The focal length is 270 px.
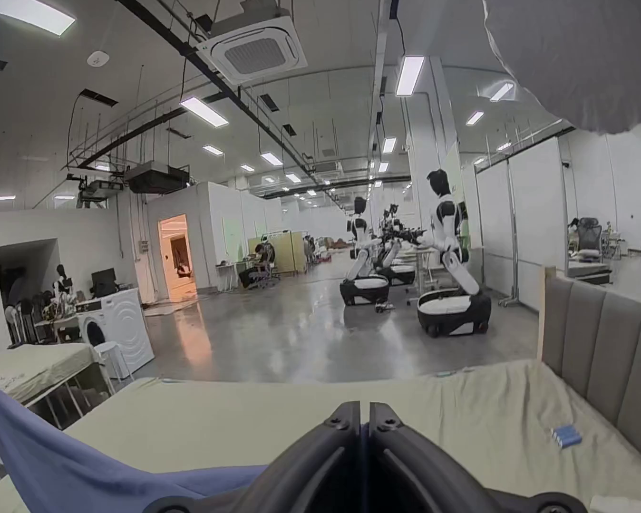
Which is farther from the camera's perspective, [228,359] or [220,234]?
[220,234]

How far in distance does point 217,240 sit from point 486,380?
7440mm

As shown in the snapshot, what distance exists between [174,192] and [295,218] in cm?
371.7

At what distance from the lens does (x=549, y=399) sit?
0.539 metres

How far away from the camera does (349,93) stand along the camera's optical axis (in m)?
6.333

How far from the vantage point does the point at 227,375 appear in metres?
2.262

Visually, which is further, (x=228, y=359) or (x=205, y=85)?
(x=205, y=85)

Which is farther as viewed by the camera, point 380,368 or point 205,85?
point 205,85

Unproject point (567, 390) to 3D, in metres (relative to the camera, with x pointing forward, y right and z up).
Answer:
(0.538, 0.785, -0.409)

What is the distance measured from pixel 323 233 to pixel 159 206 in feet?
16.629

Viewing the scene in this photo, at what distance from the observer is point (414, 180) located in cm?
573.6

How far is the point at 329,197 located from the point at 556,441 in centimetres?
791.9

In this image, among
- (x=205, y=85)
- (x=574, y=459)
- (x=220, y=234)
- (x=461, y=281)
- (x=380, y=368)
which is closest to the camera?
(x=574, y=459)

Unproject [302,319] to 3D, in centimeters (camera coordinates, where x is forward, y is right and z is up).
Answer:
(373.3, -26.1, -87.2)

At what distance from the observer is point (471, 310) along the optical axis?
6.979ft

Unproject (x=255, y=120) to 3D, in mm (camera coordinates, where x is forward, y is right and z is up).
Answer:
(5164, -1412, 2823)

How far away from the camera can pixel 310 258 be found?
7.891m

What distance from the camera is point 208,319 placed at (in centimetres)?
450.7

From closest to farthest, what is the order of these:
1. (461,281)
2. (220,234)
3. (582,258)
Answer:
(461,281) → (582,258) → (220,234)

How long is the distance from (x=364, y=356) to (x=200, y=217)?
21.122 ft

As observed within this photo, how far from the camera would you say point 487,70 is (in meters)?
5.143

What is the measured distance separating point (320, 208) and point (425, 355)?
6.506 metres

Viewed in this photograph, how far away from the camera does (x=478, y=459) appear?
1.438 feet
